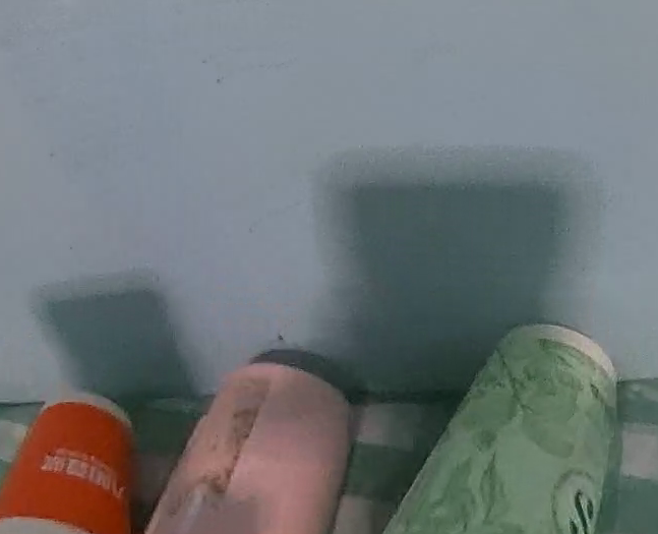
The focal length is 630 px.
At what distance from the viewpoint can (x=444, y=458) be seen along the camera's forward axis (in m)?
0.21

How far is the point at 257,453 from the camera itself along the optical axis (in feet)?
0.79

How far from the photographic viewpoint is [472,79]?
188 mm

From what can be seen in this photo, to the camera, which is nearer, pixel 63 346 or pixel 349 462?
pixel 349 462

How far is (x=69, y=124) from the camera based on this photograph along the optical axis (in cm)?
23.3

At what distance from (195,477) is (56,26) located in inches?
7.12

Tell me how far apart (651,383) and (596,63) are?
0.549 ft

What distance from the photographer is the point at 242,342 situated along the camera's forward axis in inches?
12.52

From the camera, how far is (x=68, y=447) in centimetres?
28.9

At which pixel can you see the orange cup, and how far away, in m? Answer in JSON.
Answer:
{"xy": [65, 493], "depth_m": 0.263}

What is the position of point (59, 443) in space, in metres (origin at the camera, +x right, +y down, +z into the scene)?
(-0.138, 0.084, 0.289)

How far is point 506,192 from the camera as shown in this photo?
0.711 ft

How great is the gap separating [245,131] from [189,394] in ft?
0.65

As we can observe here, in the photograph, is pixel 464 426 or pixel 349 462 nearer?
pixel 464 426

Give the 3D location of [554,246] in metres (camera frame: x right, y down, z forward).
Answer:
(0.085, -0.010, 0.229)

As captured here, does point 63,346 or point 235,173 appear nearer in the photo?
point 235,173

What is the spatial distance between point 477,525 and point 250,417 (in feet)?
0.36

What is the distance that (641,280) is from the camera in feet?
0.75
